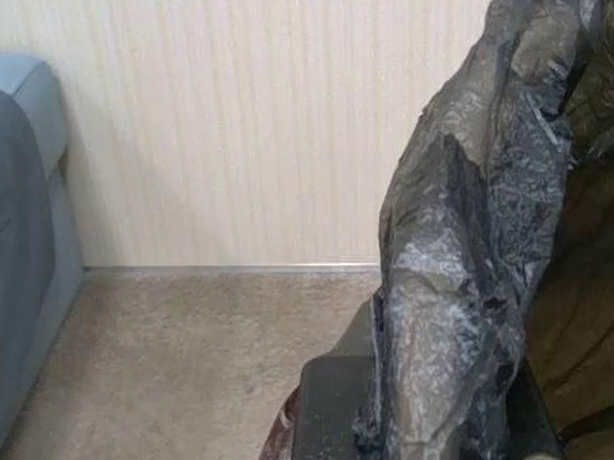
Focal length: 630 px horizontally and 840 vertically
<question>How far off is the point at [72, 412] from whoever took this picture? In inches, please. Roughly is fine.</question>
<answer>34 inches.</answer>
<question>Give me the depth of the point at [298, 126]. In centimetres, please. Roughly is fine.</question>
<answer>92 centimetres.</answer>
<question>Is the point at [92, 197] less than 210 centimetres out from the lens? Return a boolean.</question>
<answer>True</answer>
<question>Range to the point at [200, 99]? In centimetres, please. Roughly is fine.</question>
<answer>92 centimetres.</answer>
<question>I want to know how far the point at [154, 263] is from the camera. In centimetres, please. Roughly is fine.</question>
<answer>105 centimetres.</answer>
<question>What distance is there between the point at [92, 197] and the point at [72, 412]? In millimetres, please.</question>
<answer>264 millimetres.</answer>
